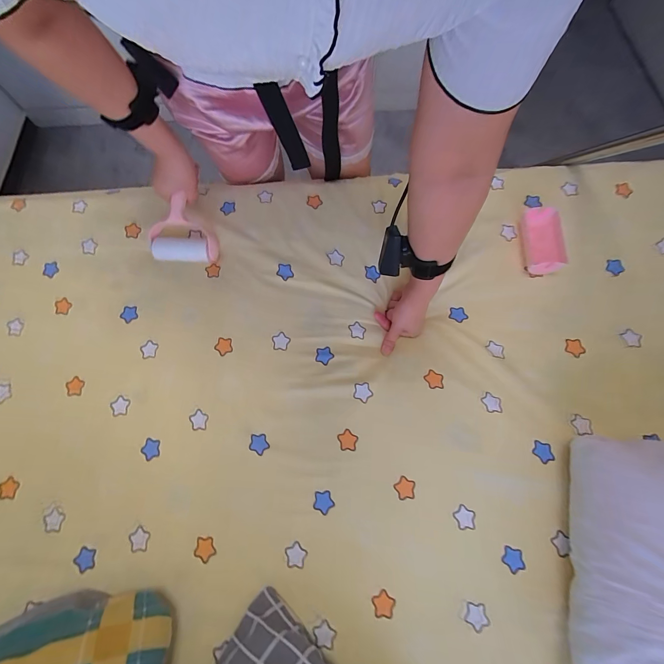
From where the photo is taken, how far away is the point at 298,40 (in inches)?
9.44

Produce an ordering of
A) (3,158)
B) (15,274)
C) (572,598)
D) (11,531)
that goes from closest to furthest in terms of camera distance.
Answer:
(572,598) → (11,531) → (15,274) → (3,158)

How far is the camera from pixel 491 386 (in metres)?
0.527

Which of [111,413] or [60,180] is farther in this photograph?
[60,180]

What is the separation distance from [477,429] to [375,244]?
356 mm

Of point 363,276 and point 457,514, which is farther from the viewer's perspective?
point 363,276

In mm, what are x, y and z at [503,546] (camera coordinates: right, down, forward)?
(238, 298, 465)

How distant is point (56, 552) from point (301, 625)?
1.192 feet

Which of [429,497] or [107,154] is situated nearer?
[429,497]

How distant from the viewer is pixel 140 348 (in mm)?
569

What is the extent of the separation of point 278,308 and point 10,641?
1.678ft

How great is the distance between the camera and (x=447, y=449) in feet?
1.649

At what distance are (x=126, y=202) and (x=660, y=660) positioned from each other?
40.13 inches

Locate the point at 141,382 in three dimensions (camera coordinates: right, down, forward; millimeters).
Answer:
(-315, 84, 552)

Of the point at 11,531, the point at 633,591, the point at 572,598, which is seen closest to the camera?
the point at 633,591

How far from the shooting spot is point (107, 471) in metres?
0.510

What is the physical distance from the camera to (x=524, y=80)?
0.880 ft

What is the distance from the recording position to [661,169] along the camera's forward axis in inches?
24.99

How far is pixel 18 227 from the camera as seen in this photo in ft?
2.152

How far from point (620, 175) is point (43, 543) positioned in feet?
3.906

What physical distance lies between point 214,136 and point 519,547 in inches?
31.20

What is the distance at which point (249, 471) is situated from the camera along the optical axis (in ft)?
1.677

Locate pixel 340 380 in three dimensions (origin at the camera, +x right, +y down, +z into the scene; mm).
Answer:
(14, 79, 545)
